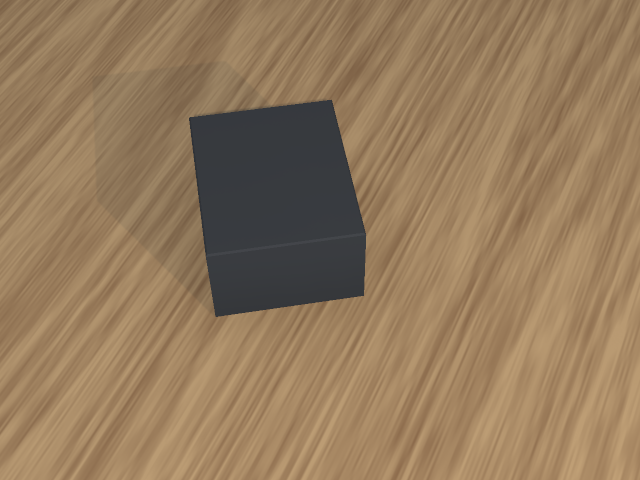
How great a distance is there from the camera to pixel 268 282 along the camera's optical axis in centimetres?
44.8

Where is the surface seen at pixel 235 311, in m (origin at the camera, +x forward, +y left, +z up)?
(0.461, 0.039, -0.033)

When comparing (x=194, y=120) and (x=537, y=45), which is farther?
(x=537, y=45)

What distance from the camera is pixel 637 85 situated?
21.96 inches

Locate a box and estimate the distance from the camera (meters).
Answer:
(277, 208), 0.443 meters

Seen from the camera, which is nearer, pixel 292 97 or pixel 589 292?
pixel 589 292

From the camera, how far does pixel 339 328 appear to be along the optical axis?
0.46m

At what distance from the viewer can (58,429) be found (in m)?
0.43

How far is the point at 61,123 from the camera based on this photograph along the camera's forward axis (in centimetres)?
54.4

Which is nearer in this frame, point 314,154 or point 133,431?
point 133,431

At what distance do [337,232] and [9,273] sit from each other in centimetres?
16.4

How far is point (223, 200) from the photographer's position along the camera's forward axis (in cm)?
44.6

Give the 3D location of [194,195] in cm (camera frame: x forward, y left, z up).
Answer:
(51.0, 6.4, 2.3)

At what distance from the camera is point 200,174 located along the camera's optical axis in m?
0.46

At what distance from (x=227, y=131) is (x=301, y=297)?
0.09 metres

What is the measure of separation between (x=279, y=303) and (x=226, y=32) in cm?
20.2

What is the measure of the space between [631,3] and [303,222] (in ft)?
0.94

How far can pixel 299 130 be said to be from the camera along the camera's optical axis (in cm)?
47.3
